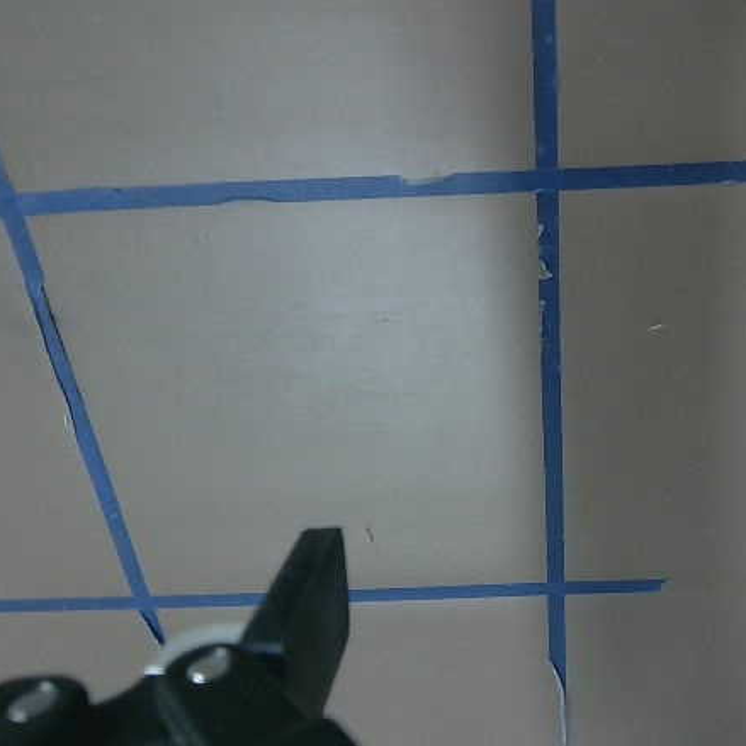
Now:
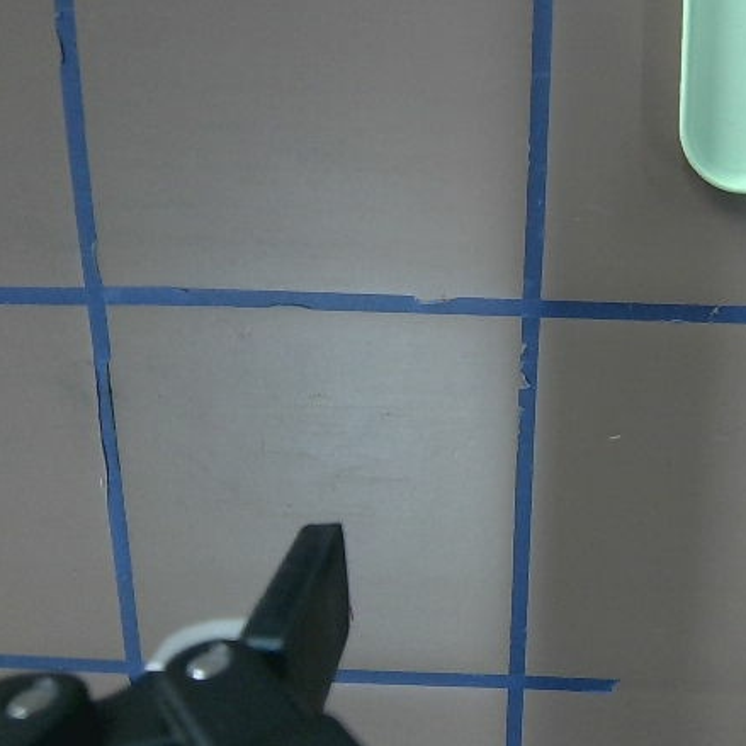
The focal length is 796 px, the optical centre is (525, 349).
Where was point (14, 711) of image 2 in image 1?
on the gripper
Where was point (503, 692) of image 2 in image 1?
[542, 599]
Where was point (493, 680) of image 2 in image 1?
[530, 589]
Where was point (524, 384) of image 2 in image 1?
[544, 274]
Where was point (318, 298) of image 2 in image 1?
[282, 187]
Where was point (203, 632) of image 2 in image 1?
[210, 564]
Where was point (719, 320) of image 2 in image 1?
out of view
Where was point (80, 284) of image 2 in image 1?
out of view
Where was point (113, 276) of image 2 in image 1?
[25, 180]
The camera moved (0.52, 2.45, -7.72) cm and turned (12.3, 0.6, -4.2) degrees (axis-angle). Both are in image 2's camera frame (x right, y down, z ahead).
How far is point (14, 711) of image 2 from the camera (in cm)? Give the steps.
Match in image 1: it moves with the camera, so can't triangulate
Estimated depth ≈ 8.9 cm
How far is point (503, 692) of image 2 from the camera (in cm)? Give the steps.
Match in image 1: (542, 599)
Lens distortion: small
With the camera's turn undone = (542, 599) rotated by (-12.3, -0.6, 4.2) degrees = (508, 804)
Disparity in y = 804 - 692 = 112 px
Pixels from centre = 804 - 349 = 455 px
Depth = (focal length × move down - pixels from centre × move ahead) / disparity = (796 × 2.45 - 455 × (-7.72)) / 112 = (1950.2 - (-3512.6)) / 112 = 5462.8 / 112 = 48.8 cm
